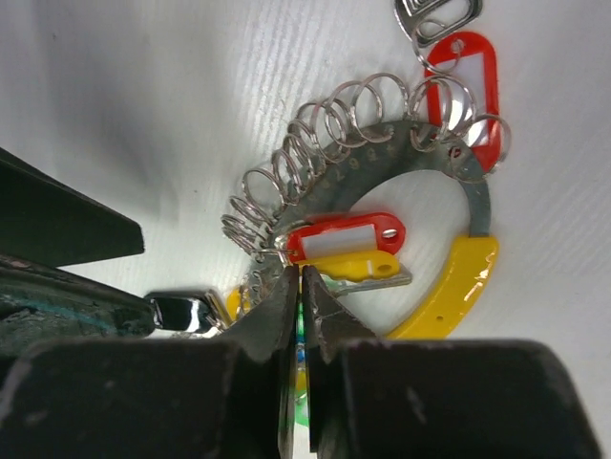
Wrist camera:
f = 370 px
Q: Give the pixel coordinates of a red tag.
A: (344, 233)
